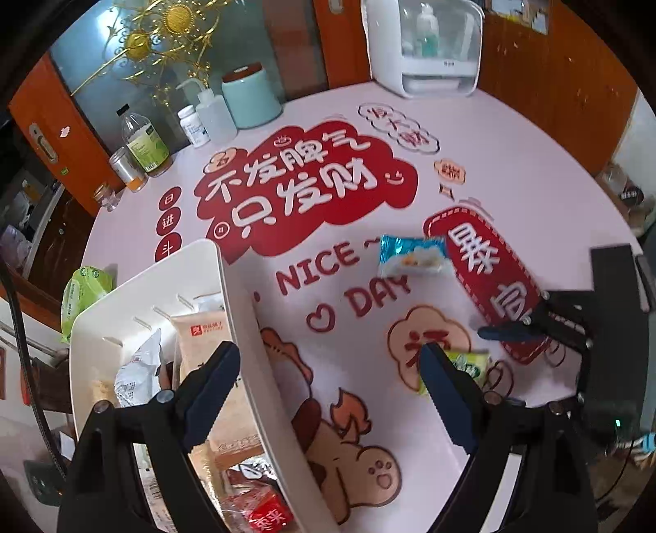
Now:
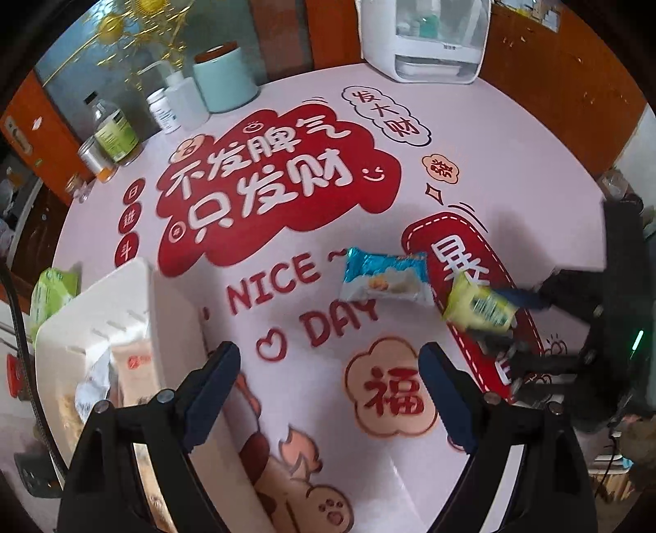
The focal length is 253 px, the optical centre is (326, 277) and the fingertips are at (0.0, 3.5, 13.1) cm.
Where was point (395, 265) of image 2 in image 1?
[422, 244]
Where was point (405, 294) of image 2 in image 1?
[432, 267]
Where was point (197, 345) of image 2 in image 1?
[253, 321]
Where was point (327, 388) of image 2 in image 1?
[372, 352]
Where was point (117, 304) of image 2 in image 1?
[170, 289]
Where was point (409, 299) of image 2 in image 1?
[435, 271]
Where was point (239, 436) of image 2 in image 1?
[291, 404]
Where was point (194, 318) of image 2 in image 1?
[247, 300]
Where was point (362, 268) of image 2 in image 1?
[395, 250]
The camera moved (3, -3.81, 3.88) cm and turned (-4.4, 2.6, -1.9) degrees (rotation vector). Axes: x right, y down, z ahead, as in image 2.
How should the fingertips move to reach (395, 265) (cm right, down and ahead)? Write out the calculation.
Match in image 1: (422, 244)
Lens distortion: small
Corrected for the turn = (422, 244) rotated by (4.4, -2.6, 1.9) degrees = (412, 228)
Disparity in y = 228 - 265 = -37 px
Pixels from centre = 228 - 277 = -49 px
Depth = (focal length * move down - pixels from centre * move ahead) / disparity = (253 * (-3.81) - (-49) * 3.88) / (-37) = (-963.93 - (-190.12)) / (-37) = -773.81 / (-37) = 20.9 cm
Right of the camera: about 5.9 cm
Down from the camera: about -1.0 cm
From the fingertips = (right, down, depth) - fingertips = (5.9, -1.0, 20.9) - (0.0, 3.5, 13.1) = (5.9, -4.5, 7.8) cm
Is that point where the fingertips would close? no
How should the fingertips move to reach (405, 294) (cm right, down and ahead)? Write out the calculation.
Match in image 1: (432, 267)
Lens distortion: small
Corrected for the turn = (432, 267) rotated by (4.4, -2.6, 1.9) degrees = (420, 251)
Disparity in y = 251 - 294 = -43 px
Pixels from centre = 251 - 277 = -26 px
Depth = (focal length * move down - pixels from centre * move ahead) / disparity = (253 * (-3.81) - (-26) * 3.88) / (-43) = (-963.93 - (-100.88)) / (-43) = -863.05 / (-43) = 20.1 cm
Right of the camera: about 6.5 cm
Down from the camera: about 1.4 cm
From the fingertips = (right, down, depth) - fingertips = (6.5, 1.4, 20.1) - (0.0, 3.5, 13.1) = (6.5, -2.1, 7.0) cm
Is that point where the fingertips would close? no
